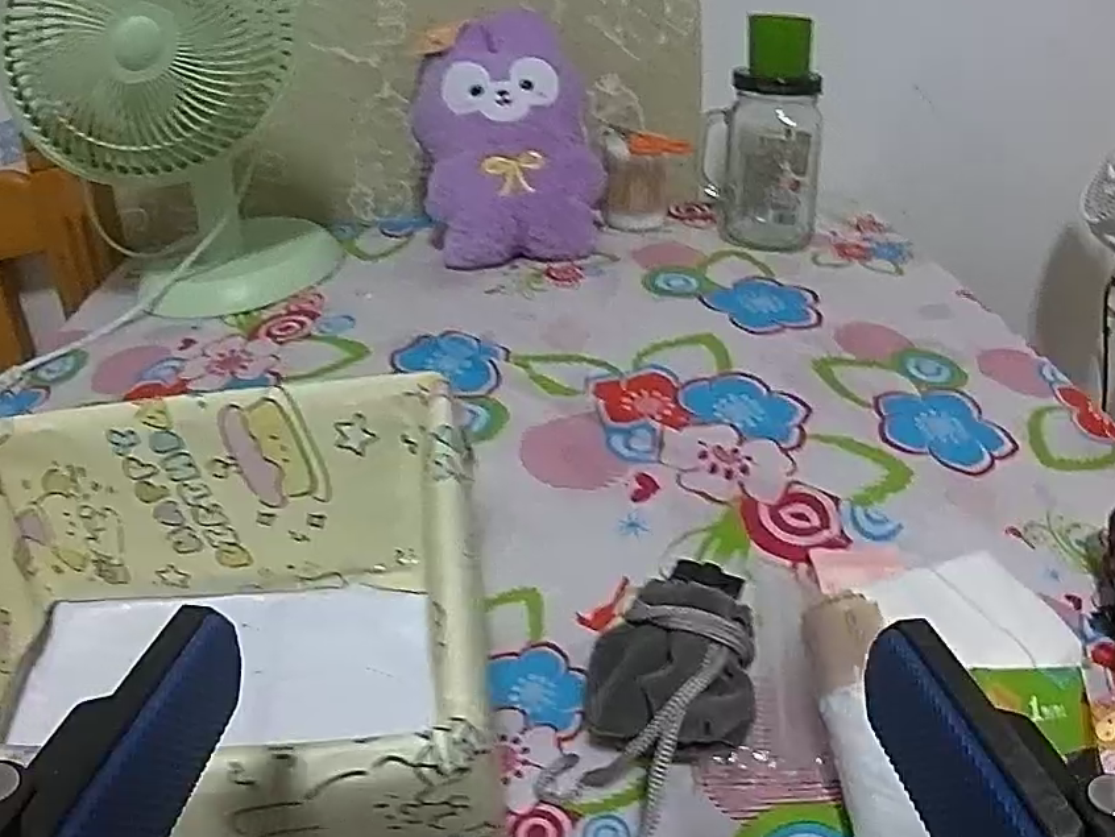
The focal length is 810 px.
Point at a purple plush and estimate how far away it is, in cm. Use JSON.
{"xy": [500, 100], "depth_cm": 59.7}
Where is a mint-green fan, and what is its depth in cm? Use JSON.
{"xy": [148, 5], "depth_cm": 41.3}
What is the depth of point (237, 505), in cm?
28.4
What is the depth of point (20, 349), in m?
0.717
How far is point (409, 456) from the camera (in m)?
0.282
